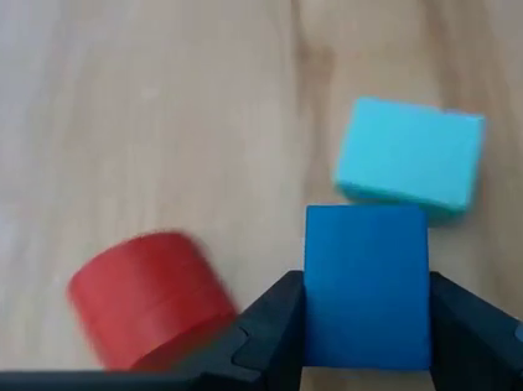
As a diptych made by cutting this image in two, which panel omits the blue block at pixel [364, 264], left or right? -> left
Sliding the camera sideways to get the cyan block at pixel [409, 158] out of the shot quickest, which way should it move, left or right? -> left
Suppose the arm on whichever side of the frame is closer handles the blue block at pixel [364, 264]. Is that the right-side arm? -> yes
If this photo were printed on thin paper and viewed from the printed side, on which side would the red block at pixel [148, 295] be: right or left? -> left
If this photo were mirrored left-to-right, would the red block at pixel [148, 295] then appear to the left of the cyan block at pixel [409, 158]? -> no
